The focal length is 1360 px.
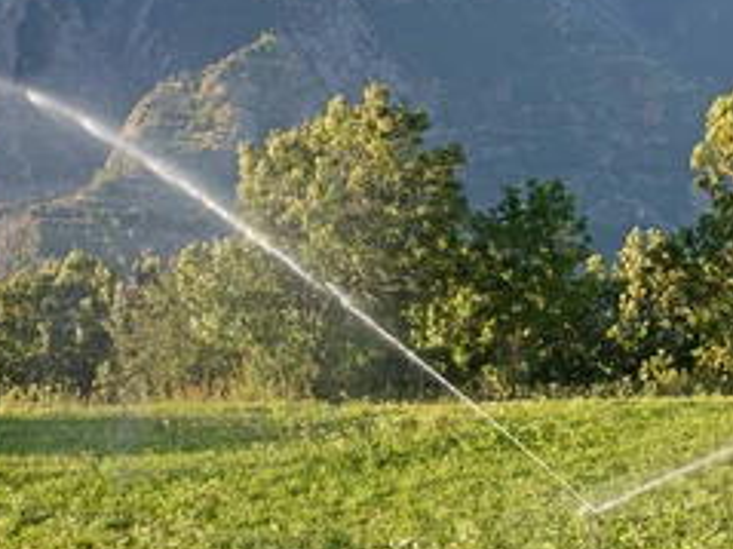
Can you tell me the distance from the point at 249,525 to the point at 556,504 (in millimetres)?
5505

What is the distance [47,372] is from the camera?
8070 centimetres

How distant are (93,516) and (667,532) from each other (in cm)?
1022

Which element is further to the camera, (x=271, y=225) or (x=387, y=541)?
(x=271, y=225)

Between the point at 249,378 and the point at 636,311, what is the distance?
2446cm

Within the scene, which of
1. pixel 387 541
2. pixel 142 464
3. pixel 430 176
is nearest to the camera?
pixel 387 541

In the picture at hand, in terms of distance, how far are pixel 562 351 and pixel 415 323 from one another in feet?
48.0

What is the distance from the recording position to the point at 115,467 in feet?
92.1

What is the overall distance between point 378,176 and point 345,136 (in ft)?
6.74

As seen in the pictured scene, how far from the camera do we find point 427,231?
49.3 meters

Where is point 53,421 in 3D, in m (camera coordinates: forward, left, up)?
(31.99, 6.91, -3.30)

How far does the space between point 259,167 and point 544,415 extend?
23.9m

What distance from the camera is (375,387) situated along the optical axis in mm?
50184

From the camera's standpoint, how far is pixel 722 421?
30268 millimetres

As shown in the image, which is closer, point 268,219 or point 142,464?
point 142,464

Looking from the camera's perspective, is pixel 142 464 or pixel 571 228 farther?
pixel 571 228

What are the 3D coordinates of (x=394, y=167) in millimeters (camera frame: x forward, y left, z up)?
(48412, -995, 3797)

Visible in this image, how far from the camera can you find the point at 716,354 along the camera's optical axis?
56868 millimetres

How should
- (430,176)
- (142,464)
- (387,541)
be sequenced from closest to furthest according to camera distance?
(387,541) < (142,464) < (430,176)

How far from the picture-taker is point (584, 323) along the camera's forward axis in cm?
6457

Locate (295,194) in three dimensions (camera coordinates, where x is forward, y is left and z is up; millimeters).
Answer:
(51809, 2573, 2988)

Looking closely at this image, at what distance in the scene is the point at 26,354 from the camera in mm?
79369

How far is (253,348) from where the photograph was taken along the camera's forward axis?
48.6 m
